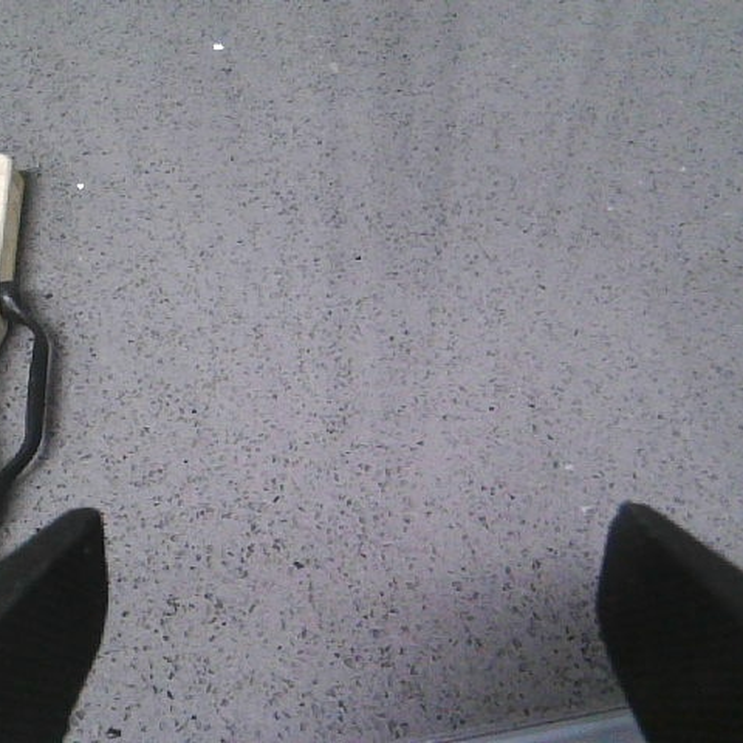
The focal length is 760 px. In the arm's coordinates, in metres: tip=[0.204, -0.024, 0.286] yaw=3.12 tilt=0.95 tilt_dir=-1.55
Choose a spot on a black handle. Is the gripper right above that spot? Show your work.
Black handle: at (37, 381)
Where the gripper would land: (402, 729)
Error right in the picture ≈ -0.148 m
Error up in the picture ≈ 0.137 m
Picture right, in the arm's axes = (cos(yaw), sin(yaw)) = (cos(3.12), sin(3.12)) = (-1.000, 0.022)
Picture up, in the arm's axes = (-sin(yaw), cos(yaw)) = (-0.022, -1.000)
Move = error right × picture right + error up × picture up = -0.148 × (-1.000, 0.022) + 0.137 × (-0.022, -1.000) = (0.145, -0.140) m
Goal = tip + move = (0.204, -0.024) + (0.145, -0.140) = (0.349, -0.164) m
Distance to move = √(0.145² + (-0.140)²) = 0.202 m
Lined up (within 0.02 m)? 0.202 ≥ 0.02, so no
